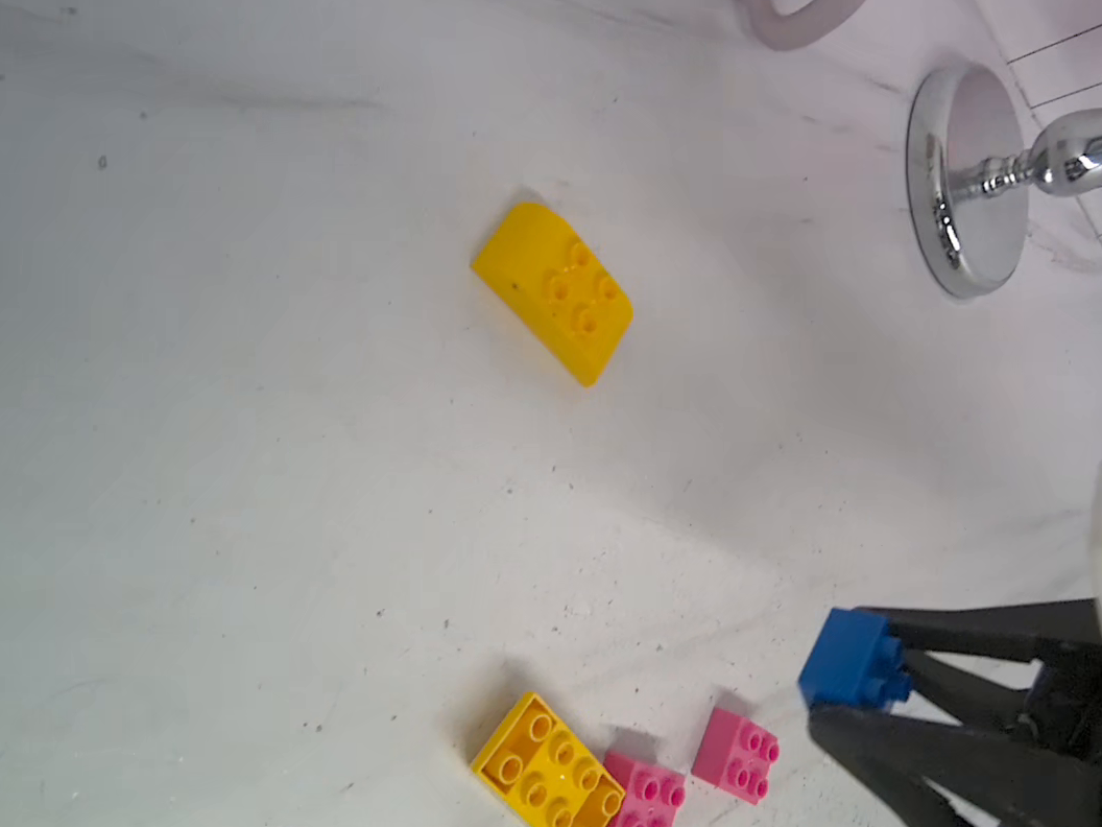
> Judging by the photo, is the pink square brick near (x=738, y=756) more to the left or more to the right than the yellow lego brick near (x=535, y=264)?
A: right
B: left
A
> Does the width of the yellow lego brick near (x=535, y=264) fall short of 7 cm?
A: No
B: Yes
B
